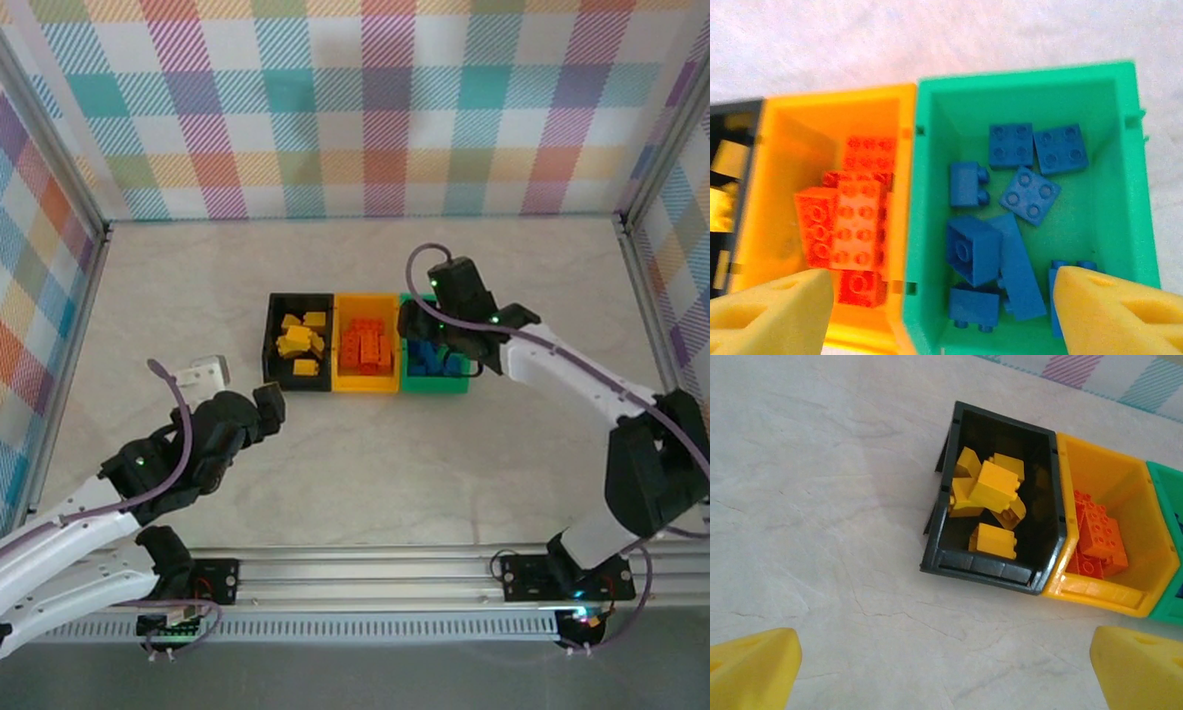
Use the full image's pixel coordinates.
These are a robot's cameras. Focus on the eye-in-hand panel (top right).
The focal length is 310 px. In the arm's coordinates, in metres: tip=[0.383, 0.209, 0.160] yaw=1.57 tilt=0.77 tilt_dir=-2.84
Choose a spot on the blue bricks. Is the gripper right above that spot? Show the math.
Blue bricks: pixel (974, 250)
Where the gripper would land: (985, 268)
Error right in the picture: about -0.006 m
Error up in the picture: about 0.011 m
Picture right, in the arm's axes = (cos(yaw), sin(yaw)) = (cos(1.57), sin(1.57)) = (0.001, 1.000)
Picture up, in the arm's axes = (-sin(yaw), cos(yaw)) = (-1.000, 0.001)
Move = error right * picture right + error up * picture up = -0.006 * (0.001, 1.000) + 0.011 * (-1.000, 0.001) = (-0.011, -0.006) m
Target = tip + move = (0.383, 0.209) + (-0.011, -0.006) = (0.372, 0.203) m
Length of the move = sqrt((-0.011)^2 + (-0.006)^2) = 0.013 m
Lined up (within 0.02 m)? 0.013 < 0.02, so yes
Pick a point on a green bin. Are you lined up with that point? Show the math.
Green bin: pixel (1027, 75)
Where the gripper would land: (985, 268)
Error right in the picture: about 0.033 m
Error up in the picture: about 0.106 m
Picture right, in the arm's axes = (cos(yaw), sin(yaw)) = (cos(1.57), sin(1.57)) = (0.001, 1.000)
Picture up, in the arm's axes = (-sin(yaw), cos(yaw)) = (-1.000, 0.001)
Move = error right * picture right + error up * picture up = 0.033 * (0.001, 1.000) + 0.106 * (-1.000, 0.001) = (-0.106, 0.033) m
Target = tip + move = (0.383, 0.209) + (-0.106, 0.033) = (0.277, 0.242) m
Length of the move = sqrt((-0.106)^2 + 0.033^2) = 0.111 m
Lined up (within 0.02 m)? 0.111 >= 0.02, so no
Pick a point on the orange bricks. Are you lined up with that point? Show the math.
Orange bricks: pixel (851, 222)
Where the gripper would land: (985, 268)
Error right in the picture: about -0.096 m
Error up in the picture: about 0.032 m
Picture right, in the arm's axes = (cos(yaw), sin(yaw)) = (cos(1.57), sin(1.57)) = (0.001, 1.000)
Picture up, in the arm's axes = (-sin(yaw), cos(yaw)) = (-1.000, 0.001)
Move = error right * picture right + error up * picture up = -0.096 * (0.001, 1.000) + 0.032 * (-1.000, 0.001) = (-0.032, -0.096) m
Target = tip + move = (0.383, 0.209) + (-0.032, -0.096) = (0.351, 0.113) m
Length of the move = sqrt((-0.032)^2 + (-0.096)^2) = 0.101 m
Lined up (within 0.02 m)? 0.101 >= 0.02, so no
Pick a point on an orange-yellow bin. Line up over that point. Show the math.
Orange-yellow bin: pixel (816, 121)
Where the gripper would land: (985, 268)
Error right in the picture: about -0.126 m
Error up in the picture: about 0.110 m
Picture right, in the arm's axes = (cos(yaw), sin(yaw)) = (cos(1.57), sin(1.57)) = (0.001, 1.000)
Picture up, in the arm's axes = (-sin(yaw), cos(yaw)) = (-1.000, 0.001)
Move = error right * picture right + error up * picture up = -0.126 * (0.001, 1.000) + 0.110 * (-1.000, 0.001) = (-0.110, -0.126) m
Target = tip + move = (0.383, 0.209) + (-0.110, -0.126) = (0.273, 0.083) m
Length of the move = sqrt((-0.110)^2 + (-0.126)^2) = 0.167 m
Lined up to begin with (within 0.02 m)? 0.167 >= 0.02, so no
